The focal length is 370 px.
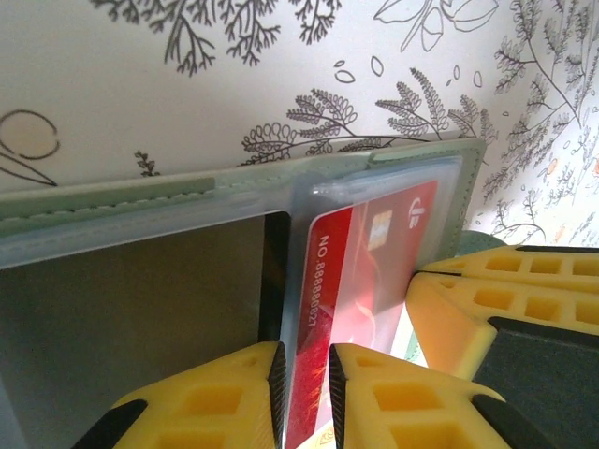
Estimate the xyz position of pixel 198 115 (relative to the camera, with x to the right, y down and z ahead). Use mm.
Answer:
(-19, -20, 67)

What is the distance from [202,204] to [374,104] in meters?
0.051

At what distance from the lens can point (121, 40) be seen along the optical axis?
0.179 ft

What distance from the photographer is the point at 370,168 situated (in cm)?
9.6

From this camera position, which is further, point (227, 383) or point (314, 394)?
point (314, 394)

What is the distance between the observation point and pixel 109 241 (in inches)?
2.50

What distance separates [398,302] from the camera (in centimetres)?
12.9

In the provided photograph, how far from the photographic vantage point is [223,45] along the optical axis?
0.209 feet

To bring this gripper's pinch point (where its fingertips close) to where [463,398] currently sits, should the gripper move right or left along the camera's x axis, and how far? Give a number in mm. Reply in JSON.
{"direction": "right", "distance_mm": 26}

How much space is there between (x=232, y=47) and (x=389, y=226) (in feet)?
0.201

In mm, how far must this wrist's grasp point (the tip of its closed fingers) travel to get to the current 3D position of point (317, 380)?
19

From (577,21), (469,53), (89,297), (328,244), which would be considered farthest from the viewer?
(577,21)

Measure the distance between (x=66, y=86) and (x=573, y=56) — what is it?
182 millimetres

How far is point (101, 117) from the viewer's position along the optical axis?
5.7 cm

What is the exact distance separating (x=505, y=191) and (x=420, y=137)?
82mm

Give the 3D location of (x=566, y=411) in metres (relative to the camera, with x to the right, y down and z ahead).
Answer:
(0.064, 0.045, 0.087)

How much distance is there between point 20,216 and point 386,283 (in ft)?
0.308

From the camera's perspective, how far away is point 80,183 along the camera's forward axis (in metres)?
0.060

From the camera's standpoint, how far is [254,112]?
7.3 cm

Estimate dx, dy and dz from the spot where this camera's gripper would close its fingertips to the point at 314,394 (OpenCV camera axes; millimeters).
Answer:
(2, 18, 18)

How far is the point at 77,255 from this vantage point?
0.061 metres

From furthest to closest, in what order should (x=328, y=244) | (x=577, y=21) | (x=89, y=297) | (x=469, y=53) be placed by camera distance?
(x=577, y=21) > (x=469, y=53) > (x=328, y=244) > (x=89, y=297)

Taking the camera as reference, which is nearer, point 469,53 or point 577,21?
point 469,53

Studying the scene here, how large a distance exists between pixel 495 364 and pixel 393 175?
56 millimetres

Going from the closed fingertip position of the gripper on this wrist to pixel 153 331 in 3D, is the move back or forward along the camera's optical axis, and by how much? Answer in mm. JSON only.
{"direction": "back", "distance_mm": 20}

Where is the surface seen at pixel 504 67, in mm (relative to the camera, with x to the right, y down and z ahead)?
(68, -53, 122)

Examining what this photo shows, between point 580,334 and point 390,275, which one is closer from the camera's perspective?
point 580,334
